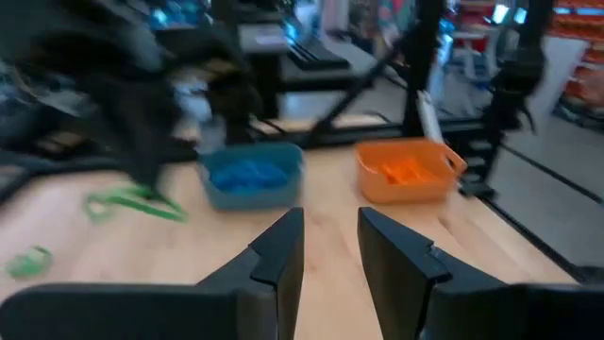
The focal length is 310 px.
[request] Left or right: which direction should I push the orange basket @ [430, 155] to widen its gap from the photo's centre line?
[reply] right
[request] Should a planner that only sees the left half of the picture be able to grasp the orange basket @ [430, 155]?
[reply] no
